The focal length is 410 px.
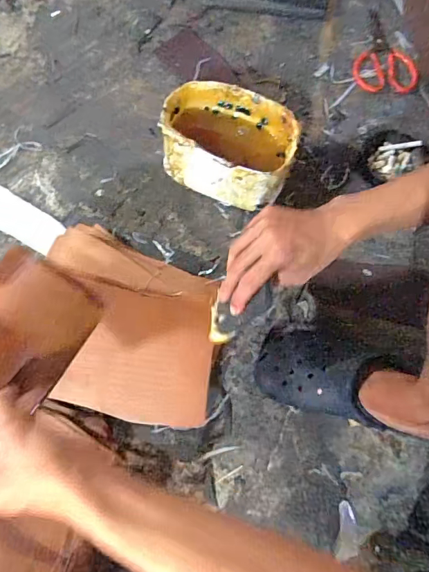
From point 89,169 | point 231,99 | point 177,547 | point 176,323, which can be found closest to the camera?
point 177,547

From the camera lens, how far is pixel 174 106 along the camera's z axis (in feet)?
1.93

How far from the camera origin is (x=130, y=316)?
21.26 inches

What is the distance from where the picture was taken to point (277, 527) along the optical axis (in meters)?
0.56

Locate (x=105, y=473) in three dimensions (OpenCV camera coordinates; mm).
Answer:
(-85, 138, 317)

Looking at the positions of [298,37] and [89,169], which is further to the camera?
[298,37]

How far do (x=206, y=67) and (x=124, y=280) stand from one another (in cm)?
46.4

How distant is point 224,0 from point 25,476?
2.820ft

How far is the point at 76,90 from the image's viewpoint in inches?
28.50

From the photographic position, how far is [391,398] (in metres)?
0.51

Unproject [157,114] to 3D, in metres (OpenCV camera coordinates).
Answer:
(-0.108, -0.313, 0.715)

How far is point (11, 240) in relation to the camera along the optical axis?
0.64m

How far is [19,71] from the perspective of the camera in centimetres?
73.4

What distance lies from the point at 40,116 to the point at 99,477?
63.7 centimetres

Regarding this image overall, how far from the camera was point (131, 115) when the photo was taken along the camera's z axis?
0.72 metres

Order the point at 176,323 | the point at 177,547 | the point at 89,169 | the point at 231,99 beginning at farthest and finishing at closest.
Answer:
the point at 89,169, the point at 231,99, the point at 176,323, the point at 177,547

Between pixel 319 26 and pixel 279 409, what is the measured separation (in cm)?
71.8

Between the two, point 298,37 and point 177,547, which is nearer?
point 177,547

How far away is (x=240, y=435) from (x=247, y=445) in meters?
0.01

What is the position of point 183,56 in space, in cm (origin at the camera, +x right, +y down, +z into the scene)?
(-6.5, -44.8, 76.4)

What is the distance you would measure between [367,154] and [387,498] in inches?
20.25

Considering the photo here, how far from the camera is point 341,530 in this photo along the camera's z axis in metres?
0.56
